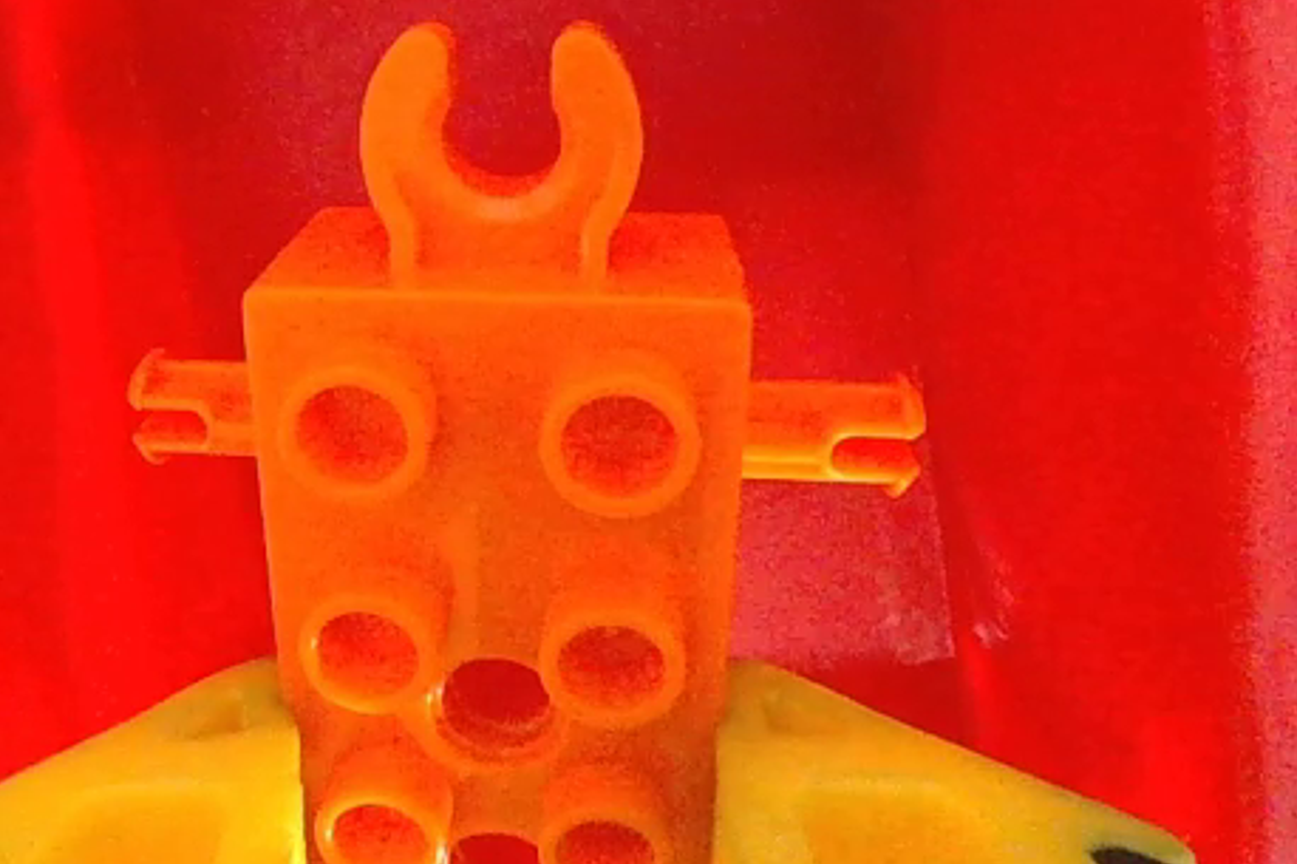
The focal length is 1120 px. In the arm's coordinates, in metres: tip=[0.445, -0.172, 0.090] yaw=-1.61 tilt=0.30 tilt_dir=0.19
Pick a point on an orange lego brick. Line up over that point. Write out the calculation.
Orange lego brick: pixel (494, 536)
Spot straight below the gripper: (508, 733)
Error right in the picture ≈ 0.000 m
Error up in the picture ≈ 0.023 m
Picture right, in the arm's axes = (cos(yaw), sin(yaw)) = (cos(-1.61), sin(-1.61)) = (-0.039, -0.999)
Picture up, in the arm's axes = (-sin(yaw), cos(yaw)) = (0.999, -0.039)
Move = error right × picture right + error up × picture up = 0.000 × (-0.039, -0.999) + 0.023 × (0.999, -0.039) = (0.023, -0.001) m
Goal = tip + move = (0.445, -0.172) + (0.023, -0.001) = (0.468, -0.173) m
Distance to move = √(0.023² + (-0.001)²) = 0.023 m
Already lined up (within 0.02 m)? 0.023 ≥ 0.02, so no
